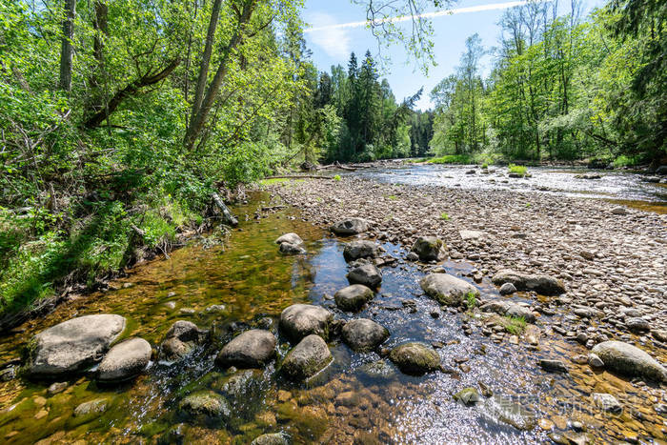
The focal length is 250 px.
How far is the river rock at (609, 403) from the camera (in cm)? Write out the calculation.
Opposite edges: (592, 396), (622, 408)
Actual size ≈ 30.2 cm
Size in the image = √((622 - 592)² + (408 - 396)²) = 32 px
Depth = focal length × actual size / size in the image = 250 × 30.2 / 32 = 235.9 cm
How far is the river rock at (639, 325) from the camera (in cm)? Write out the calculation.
Opposite edges: (624, 323), (649, 325)
Actual size ≈ 32.0 cm
Size in the image = √((649 - 624)² + (325 - 323)²) = 25 px
Depth = focal length × actual size / size in the image = 250 × 32.0 / 25 = 320.0 cm
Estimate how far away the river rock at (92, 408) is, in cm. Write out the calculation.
Opposite edges: (73, 412), (107, 403)
Actual size ≈ 36.7 cm
Size in the image = √((107 - 73)² + (412 - 403)²) = 35 px
Depth = focal length × actual size / size in the image = 250 × 36.7 / 35 = 262.1 cm
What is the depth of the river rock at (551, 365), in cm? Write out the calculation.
Opposite edges: (539, 364), (566, 366)
Actual size ≈ 30.1 cm
Size in the image = √((566 - 539)² + (366 - 364)²) = 27 px
Depth = focal length × actual size / size in the image = 250 × 30.1 / 27 = 278.7 cm
